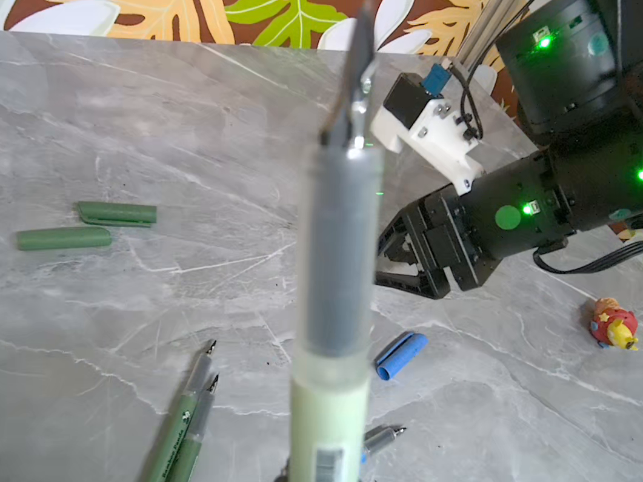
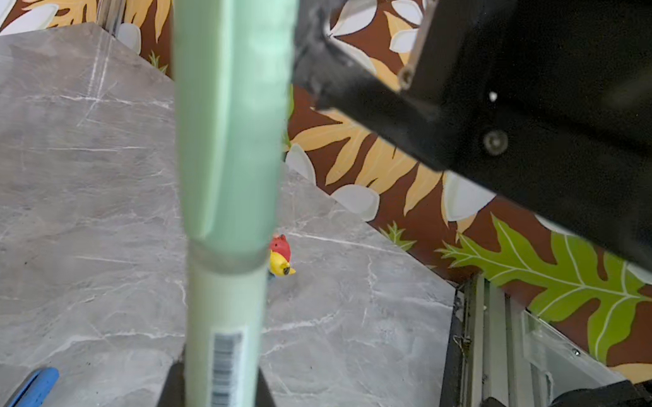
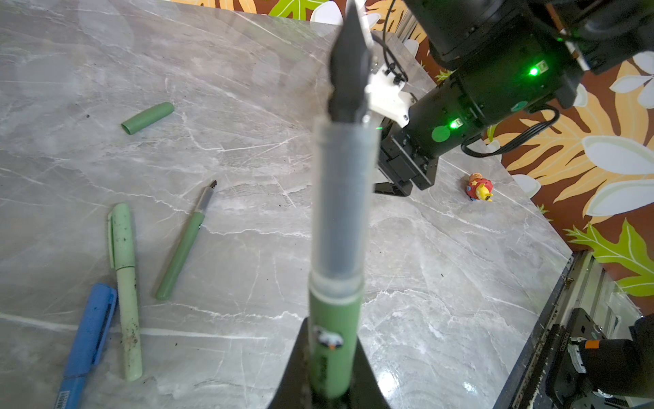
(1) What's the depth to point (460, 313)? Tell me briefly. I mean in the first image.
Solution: About 15.9 inches.
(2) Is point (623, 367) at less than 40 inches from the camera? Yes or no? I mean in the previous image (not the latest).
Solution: Yes.
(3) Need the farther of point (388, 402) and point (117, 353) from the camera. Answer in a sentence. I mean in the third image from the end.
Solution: My answer is point (388, 402).
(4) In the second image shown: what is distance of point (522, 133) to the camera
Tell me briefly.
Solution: Somewhere near 4.7 inches.
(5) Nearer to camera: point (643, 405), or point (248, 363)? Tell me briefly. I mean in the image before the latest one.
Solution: Closer: point (248, 363)
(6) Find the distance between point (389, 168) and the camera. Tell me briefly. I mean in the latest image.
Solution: 9.4 inches.
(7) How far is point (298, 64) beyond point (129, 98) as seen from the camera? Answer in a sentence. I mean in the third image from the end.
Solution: That's about 6.1 inches.
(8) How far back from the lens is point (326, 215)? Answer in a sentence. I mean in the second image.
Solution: That's 24.4 inches.
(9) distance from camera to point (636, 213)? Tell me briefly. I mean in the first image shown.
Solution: Depth: 9.3 inches.
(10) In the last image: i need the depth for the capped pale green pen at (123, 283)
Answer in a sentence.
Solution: It's 7.5 inches away.
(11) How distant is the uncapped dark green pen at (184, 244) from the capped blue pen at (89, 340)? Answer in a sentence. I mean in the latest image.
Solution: They're about 3.4 inches apart.
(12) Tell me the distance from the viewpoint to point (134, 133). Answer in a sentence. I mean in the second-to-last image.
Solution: That's 20.5 inches.
